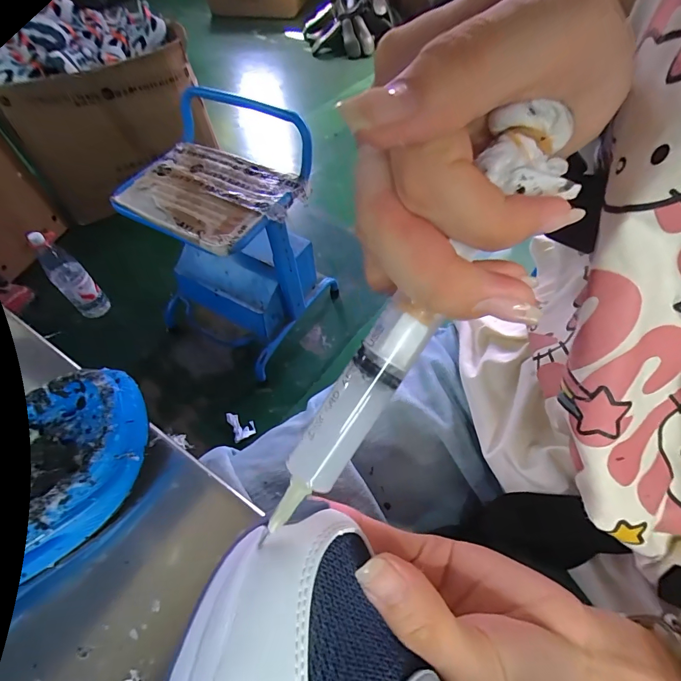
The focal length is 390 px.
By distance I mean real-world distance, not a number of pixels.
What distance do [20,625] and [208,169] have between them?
891mm

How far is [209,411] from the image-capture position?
43.17 inches

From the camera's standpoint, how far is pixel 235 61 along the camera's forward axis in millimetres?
2311

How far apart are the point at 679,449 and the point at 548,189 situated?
153mm

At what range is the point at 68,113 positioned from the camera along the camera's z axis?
1.25 meters

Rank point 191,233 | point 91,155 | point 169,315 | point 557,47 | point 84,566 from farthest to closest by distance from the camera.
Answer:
point 91,155, point 169,315, point 191,233, point 84,566, point 557,47

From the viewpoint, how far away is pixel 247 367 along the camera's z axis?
1.09 m

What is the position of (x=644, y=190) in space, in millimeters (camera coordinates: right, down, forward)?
(103, -51, 133)

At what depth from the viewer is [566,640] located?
155 mm

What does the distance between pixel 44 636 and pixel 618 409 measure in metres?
0.30

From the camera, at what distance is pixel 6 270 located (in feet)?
4.41

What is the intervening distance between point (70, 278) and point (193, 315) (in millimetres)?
398

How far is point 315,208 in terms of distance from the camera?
4.852 ft

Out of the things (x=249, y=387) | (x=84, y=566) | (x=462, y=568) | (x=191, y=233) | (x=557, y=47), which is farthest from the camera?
(x=249, y=387)

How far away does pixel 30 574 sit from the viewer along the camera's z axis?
0.21 metres

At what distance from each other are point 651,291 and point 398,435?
21.7cm

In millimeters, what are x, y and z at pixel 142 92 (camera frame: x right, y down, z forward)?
(-629, -790, 1255)

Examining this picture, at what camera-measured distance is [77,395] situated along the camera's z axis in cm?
24.3

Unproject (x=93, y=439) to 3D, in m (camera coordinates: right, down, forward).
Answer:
(-0.144, 0.058, 0.229)

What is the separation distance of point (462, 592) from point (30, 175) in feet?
5.64

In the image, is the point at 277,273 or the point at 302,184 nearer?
the point at 302,184

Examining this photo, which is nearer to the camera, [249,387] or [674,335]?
[674,335]
